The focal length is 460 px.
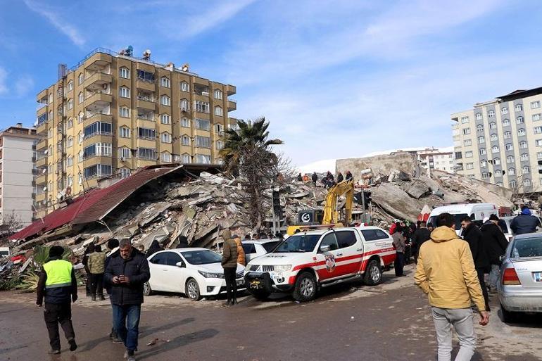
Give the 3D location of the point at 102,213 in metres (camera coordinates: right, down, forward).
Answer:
(-9.12, 1.79, 24.75)

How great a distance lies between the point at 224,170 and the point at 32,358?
76.7 feet

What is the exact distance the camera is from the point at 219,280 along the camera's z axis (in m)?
12.7

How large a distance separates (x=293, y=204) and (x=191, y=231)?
26.7ft

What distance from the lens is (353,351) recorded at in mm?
6609

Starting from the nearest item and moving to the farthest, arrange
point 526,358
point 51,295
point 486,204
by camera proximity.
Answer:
point 526,358, point 51,295, point 486,204

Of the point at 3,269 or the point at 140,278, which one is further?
the point at 3,269

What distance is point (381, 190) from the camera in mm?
31641

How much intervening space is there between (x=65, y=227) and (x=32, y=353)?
66.9ft

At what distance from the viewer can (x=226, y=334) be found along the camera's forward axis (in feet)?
27.0

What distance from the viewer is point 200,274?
42.3 feet

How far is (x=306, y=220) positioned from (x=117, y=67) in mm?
43422

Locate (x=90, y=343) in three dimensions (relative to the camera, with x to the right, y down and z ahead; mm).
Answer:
(-3202, 2896, 8109)

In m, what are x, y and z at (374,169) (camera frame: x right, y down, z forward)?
(9.18, -1.00, 40.44)

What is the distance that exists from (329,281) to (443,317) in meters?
7.42

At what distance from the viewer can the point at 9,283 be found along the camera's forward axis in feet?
68.0

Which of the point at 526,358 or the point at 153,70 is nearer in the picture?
the point at 526,358

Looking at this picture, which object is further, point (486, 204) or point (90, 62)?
point (90, 62)

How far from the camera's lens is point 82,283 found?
63.4ft

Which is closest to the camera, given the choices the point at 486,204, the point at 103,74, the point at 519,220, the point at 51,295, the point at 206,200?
the point at 51,295

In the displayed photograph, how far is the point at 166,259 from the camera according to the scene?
14.1 metres

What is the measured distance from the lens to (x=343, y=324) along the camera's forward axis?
336 inches

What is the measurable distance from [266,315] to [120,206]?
62.3ft
